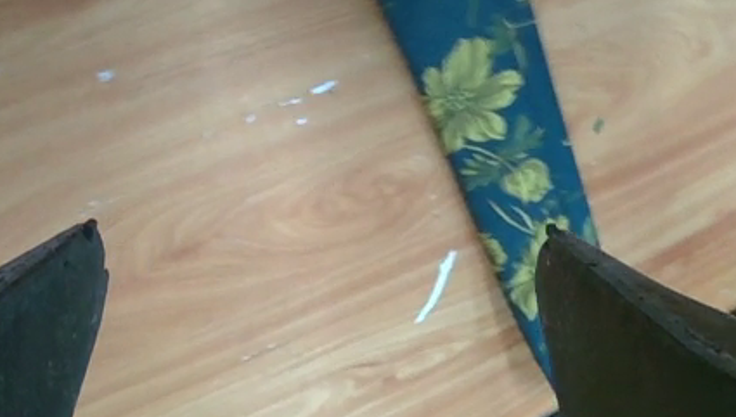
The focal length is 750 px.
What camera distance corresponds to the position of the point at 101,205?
22.3 cm

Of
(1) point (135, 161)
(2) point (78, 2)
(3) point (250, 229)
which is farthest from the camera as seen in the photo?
(3) point (250, 229)

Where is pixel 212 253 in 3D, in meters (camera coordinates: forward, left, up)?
(0.250, 0.052, -0.015)

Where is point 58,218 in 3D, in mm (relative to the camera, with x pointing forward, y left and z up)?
(218, 92, -3)

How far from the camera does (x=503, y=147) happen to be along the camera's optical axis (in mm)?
274

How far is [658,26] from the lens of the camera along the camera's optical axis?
30.9 cm

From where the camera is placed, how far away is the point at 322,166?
257 mm

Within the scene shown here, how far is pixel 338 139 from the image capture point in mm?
255

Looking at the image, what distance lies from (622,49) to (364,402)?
0.589 ft

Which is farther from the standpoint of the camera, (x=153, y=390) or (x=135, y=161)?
(x=153, y=390)

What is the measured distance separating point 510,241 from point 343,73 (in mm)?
103

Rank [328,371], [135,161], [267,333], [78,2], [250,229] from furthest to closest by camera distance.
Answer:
[328,371] → [267,333] → [250,229] → [135,161] → [78,2]

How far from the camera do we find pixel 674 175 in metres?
0.358

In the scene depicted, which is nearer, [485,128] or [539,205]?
[485,128]

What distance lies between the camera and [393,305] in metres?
0.303

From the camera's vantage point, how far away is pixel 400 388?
0.327 meters

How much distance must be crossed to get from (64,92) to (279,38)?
0.215 ft

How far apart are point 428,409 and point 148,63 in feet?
0.676

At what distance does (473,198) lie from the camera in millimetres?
288

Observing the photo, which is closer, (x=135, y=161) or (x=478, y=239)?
(x=135, y=161)

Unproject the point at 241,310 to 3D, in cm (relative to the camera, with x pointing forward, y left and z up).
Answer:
(26.7, 4.5, -3.6)

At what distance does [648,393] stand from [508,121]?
0.175 m

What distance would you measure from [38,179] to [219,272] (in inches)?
2.74
